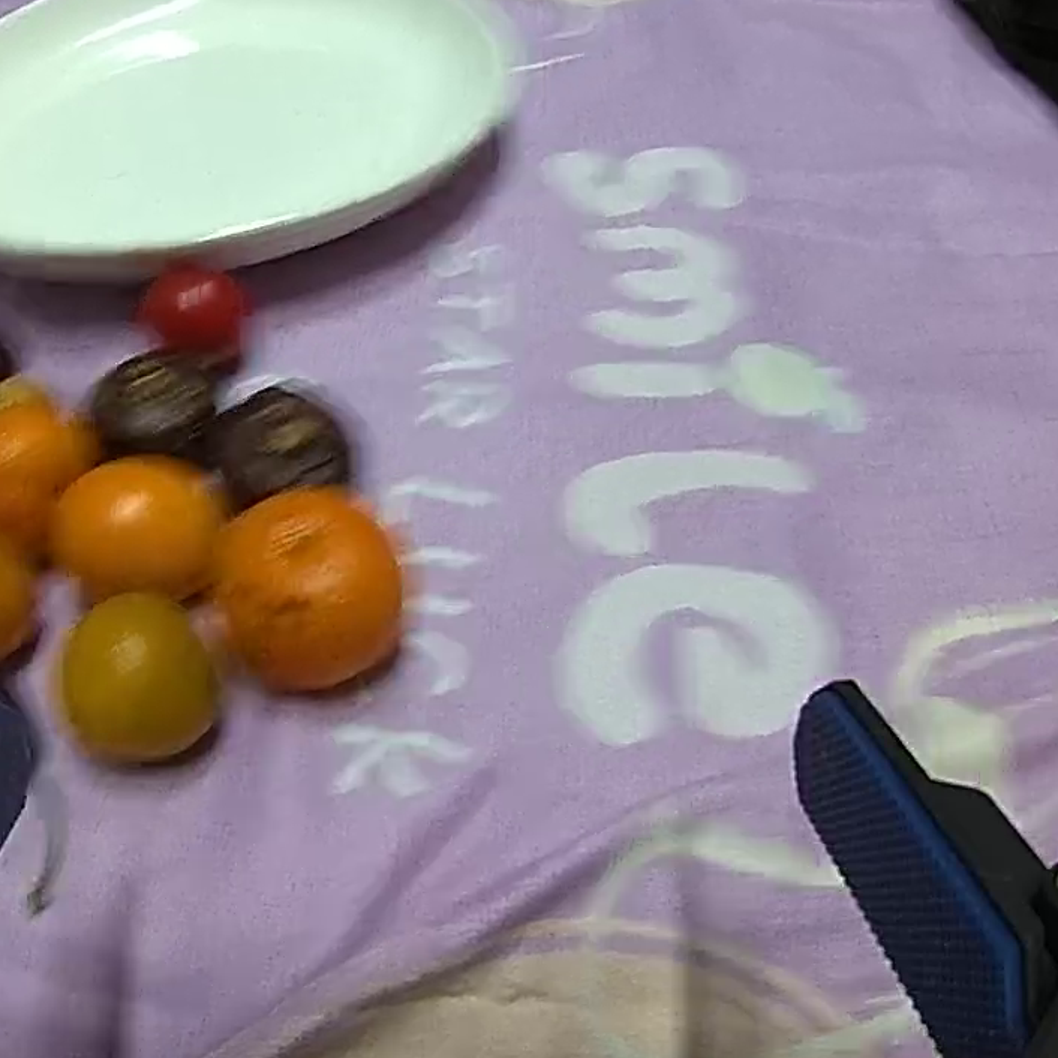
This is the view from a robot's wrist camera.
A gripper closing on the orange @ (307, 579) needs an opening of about 0.039 m.
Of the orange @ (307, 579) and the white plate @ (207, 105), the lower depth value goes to the orange.
